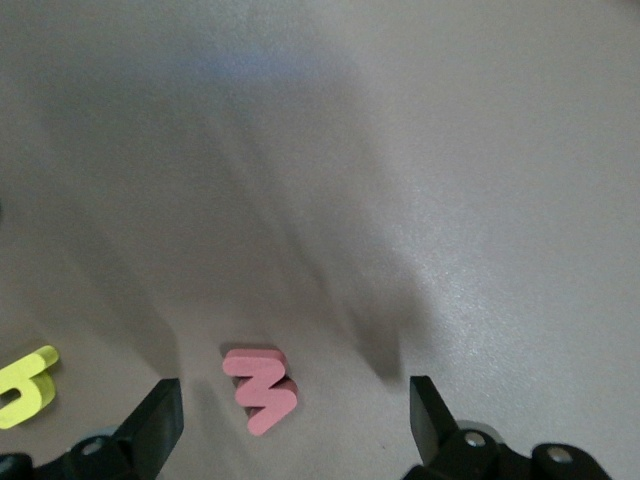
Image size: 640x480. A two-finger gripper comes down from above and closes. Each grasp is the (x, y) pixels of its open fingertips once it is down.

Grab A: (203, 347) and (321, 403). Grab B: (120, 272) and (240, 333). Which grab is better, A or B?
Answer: A

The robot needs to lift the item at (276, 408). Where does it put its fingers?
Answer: [[215, 399], [315, 362]]

